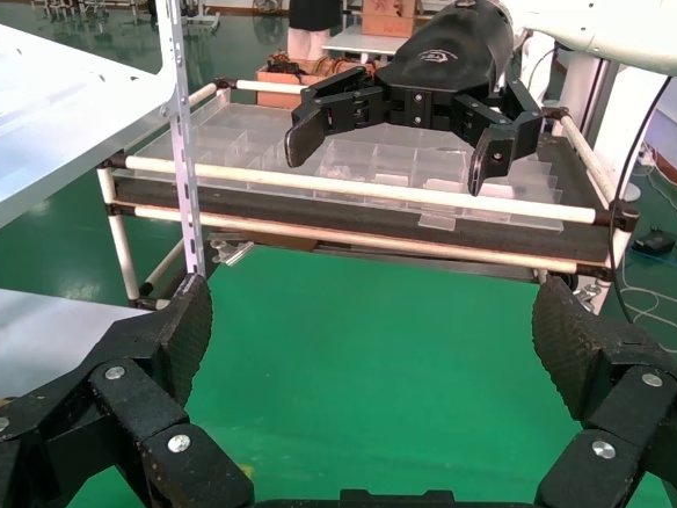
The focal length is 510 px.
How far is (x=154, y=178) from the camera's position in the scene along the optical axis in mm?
1119

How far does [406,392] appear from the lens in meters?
0.610

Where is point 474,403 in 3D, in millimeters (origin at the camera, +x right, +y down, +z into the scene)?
(165, 180, 601)

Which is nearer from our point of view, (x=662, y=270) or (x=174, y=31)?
(x=174, y=31)

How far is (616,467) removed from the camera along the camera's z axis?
3.14 inches

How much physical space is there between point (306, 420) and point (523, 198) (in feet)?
2.223

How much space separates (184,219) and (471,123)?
0.540m

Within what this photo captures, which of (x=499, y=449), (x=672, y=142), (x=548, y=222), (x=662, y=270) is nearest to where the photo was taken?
(x=499, y=449)

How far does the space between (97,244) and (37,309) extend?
63.03 inches

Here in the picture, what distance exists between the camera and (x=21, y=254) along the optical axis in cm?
226.8

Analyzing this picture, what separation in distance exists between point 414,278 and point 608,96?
136.0 centimetres

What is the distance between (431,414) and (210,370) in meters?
0.274

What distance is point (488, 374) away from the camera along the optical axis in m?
0.643

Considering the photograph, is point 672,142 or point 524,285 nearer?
point 524,285

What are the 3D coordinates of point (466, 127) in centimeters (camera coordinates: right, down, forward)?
(8.2, -8.1, 32.1)

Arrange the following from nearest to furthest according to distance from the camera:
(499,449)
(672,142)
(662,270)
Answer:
(499,449) < (662,270) < (672,142)

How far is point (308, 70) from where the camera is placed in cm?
175.4

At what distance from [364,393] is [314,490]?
0.457 feet

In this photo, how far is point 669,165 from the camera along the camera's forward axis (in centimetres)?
308.0

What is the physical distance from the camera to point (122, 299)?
6.720 ft

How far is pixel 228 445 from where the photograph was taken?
21.03 inches

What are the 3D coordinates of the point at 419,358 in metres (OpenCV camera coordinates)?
(0.106, 0.138, 0.659)

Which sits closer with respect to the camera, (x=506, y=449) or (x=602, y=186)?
(x=506, y=449)
